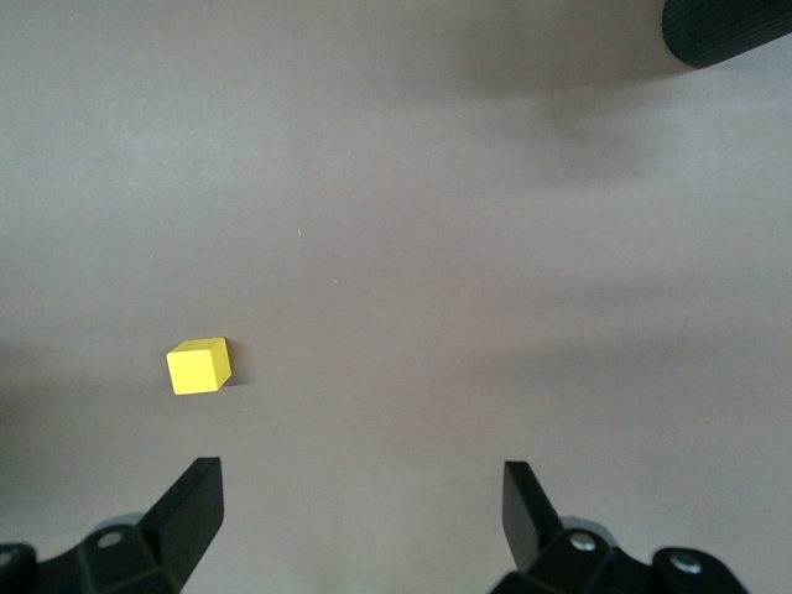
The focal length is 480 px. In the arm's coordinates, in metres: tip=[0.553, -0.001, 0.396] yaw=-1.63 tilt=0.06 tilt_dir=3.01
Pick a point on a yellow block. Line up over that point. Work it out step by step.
Yellow block: at (199, 365)
Spot straight below the gripper: (387, 289)
Gap right in the image: about -0.204 m
Gap up in the image: about -0.073 m
Image right, in the arm's axes = (cos(yaw), sin(yaw)) = (cos(-1.63), sin(-1.63)) = (-0.059, -0.998)
Image up, in the arm's axes = (-sin(yaw), cos(yaw)) = (0.998, -0.059)
Move = gap right * image right + gap up * image up = -0.204 * (-0.059, -0.998) + (-0.073) * (0.998, -0.059) = (-0.061, 0.208) m
Goal = tip + move = (0.553, -0.001) + (-0.061, 0.208) = (0.492, 0.207) m
Length of the move = sqrt((-0.061)^2 + 0.208^2) = 0.217 m
Lined up already (within 0.02 m)? 0.217 >= 0.02, so no
